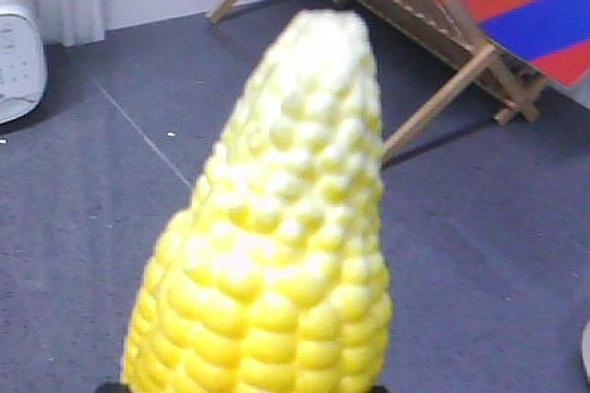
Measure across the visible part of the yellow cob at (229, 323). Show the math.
Physical size ≈ 3.9 cm
Edge pixels: (132, 317), (387, 334)
Apparent size = √((387 - 132)² + (334 - 317)²) = 256 px
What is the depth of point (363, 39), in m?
0.101
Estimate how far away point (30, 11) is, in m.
0.776
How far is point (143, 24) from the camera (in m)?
1.122
